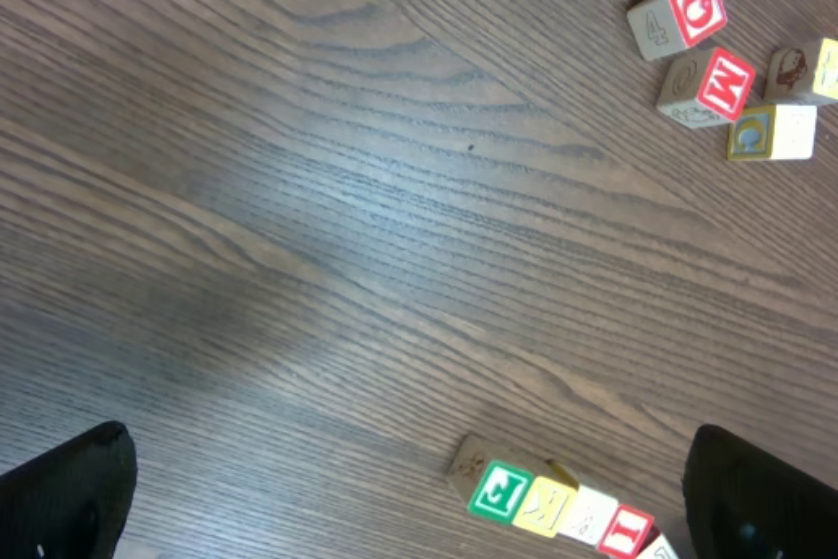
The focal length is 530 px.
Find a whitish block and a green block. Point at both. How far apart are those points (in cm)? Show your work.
Whitish block: pixel (775, 129), depth ≈ 29.1 cm
Green block: pixel (504, 486), depth ≈ 27.2 cm
Offset in the image plane ≈ 24.5 cm
Depth offset = 29.1 - 27.2 = 1.9 cm
Total distance = √(offset in the image plane² + depth offset²) = √(24.5² + 1.9²) = 24.6 cm
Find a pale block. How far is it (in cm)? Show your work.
Location: (705, 88)
Opposite edges: (670, 70), (743, 106)
Apparent size = √((743 - 670)² + (106 - 70)²) = 81 px
Real size ≈ 4.3 cm
Distance from the camera = focal length × real size / apparent size = 530 × 4.3 / 81 = 28.1 cm
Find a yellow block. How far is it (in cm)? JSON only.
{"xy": [543, 511], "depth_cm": 28.1}
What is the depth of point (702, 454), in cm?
8.8
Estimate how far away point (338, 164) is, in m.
0.254
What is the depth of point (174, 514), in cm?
25.4
